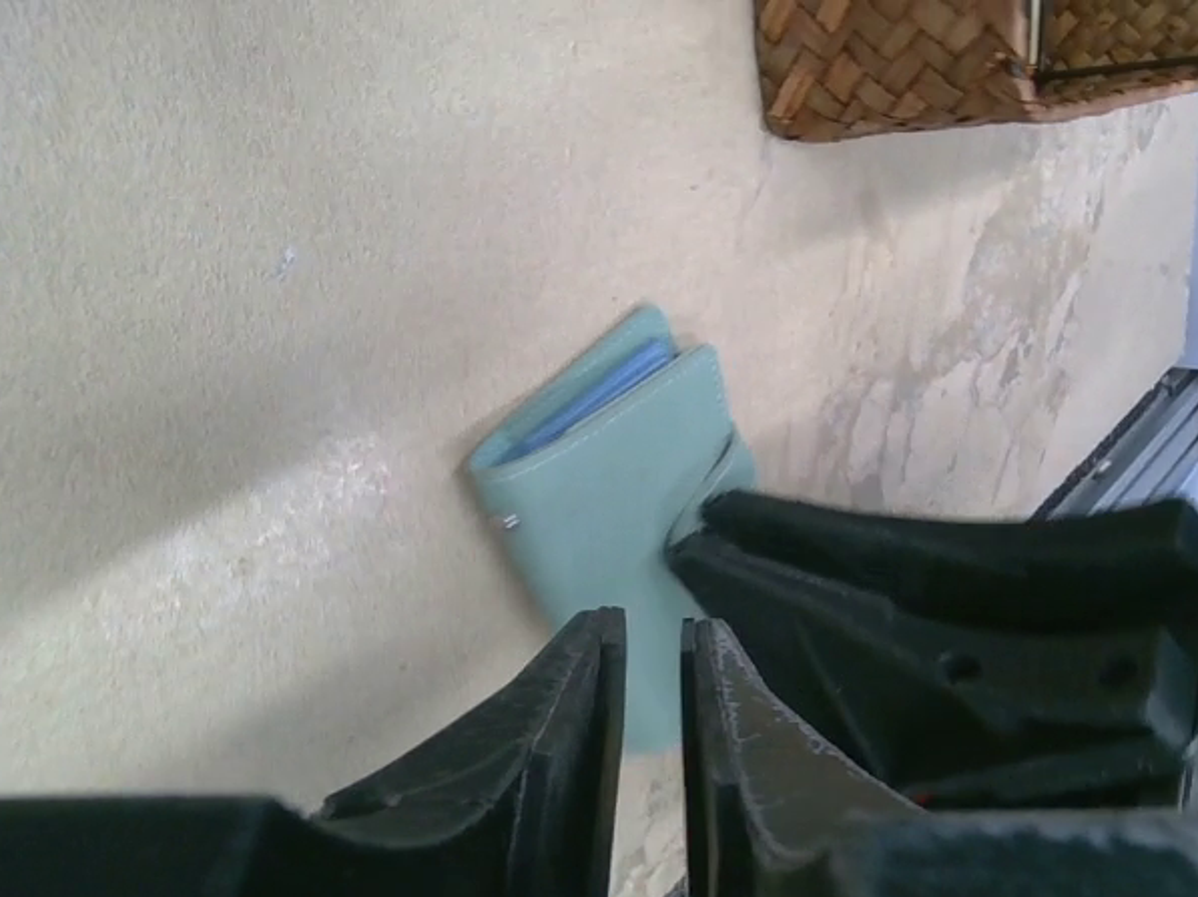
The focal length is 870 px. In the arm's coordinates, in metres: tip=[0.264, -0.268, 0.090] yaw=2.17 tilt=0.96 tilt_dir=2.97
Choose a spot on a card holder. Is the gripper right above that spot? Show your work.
Card holder: at (599, 492)
Spot straight below the gripper: (418, 535)
Error right in the image ≈ 0.047 m
Error up in the image ≈ 0.005 m
Image right, in the arm's axes = (cos(yaw), sin(yaw)) = (cos(2.17), sin(2.17)) = (-0.564, 0.826)
Image up, in the arm's axes = (-sin(yaw), cos(yaw)) = (-0.826, -0.564)
Move = error right × image right + error up × image up = 0.047 × (-0.564, 0.826) + 0.005 × (-0.826, -0.564) = (-0.031, 0.036) m
Target = tip + move = (0.264, -0.268) + (-0.031, 0.036) = (0.233, -0.232) m
Distance to move = √((-0.031)² + 0.036²) = 0.048 m
Lined up (within 0.02 m)? 0.048 ≥ 0.02, so no
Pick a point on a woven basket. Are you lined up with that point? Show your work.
Woven basket: at (875, 65)
Spot straight below the gripper: (418, 535)
Error right in the image ≈ 0.115 m
Error up in the image ≈ 0.117 m
Image right, in the arm's axes = (cos(yaw), sin(yaw)) = (cos(2.17), sin(2.17)) = (-0.564, 0.826)
Image up, in the arm's axes = (-sin(yaw), cos(yaw)) = (-0.826, -0.564)
Move = error right × image right + error up × image up = 0.115 × (-0.564, 0.826) + 0.117 × (-0.826, -0.564) = (-0.162, 0.029) m
Target = tip + move = (0.264, -0.268) + (-0.162, 0.029) = (0.102, -0.239) m
Distance to move = √((-0.162)² + 0.029²) = 0.165 m
Lined up (within 0.02 m)? 0.165 ≥ 0.02, so no
